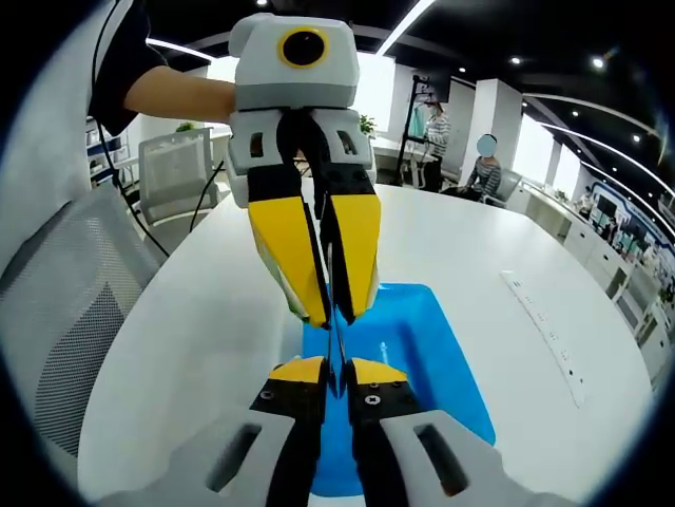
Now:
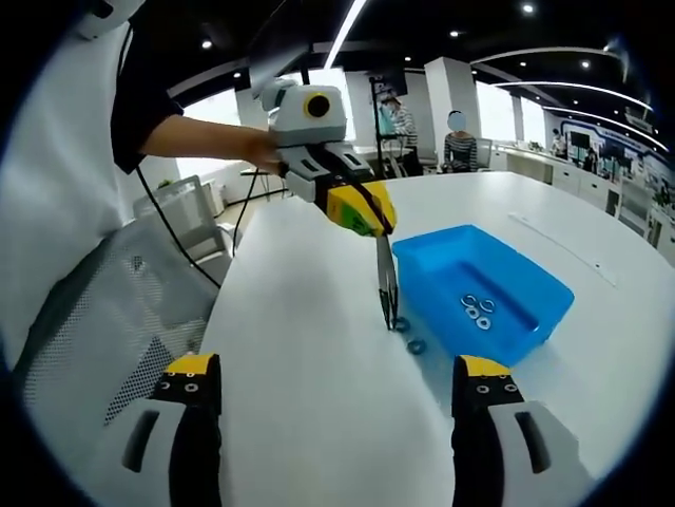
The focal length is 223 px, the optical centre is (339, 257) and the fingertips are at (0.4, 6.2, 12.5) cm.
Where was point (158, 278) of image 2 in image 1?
[113, 241]
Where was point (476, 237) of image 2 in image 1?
[425, 304]
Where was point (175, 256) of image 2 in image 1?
[129, 225]
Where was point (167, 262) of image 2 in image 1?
[121, 230]
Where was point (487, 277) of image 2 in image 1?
[420, 354]
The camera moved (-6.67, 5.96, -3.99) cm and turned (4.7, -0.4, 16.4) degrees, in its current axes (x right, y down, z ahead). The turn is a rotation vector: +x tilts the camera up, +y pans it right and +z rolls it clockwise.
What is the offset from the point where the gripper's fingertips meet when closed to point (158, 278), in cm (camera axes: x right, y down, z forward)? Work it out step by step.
In image 1: (113, 241)
Lens distortion: too large to triangulate
Depth by eye: about 21.9 cm
Right of the camera: about -23.5 cm
Down from the camera: about 2.7 cm
Offset = (right, down, depth) - fingertips = (-23.5, 2.7, 21.9) - (0.4, 6.2, 12.5) = (-23.9, -3.5, 9.4) cm
Between the fingers? no
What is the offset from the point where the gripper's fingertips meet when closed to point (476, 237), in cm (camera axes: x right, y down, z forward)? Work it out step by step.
In image 1: (425, 304)
Lens distortion: too large to triangulate
Depth by eye: about 24.0 cm
Right of the camera: about 17.1 cm
Down from the camera: about -2.6 cm
Offset = (right, down, depth) - fingertips = (17.1, -2.6, 24.0) - (0.4, 6.2, 12.5) = (16.7, -8.8, 11.5) cm
Between the fingers? no
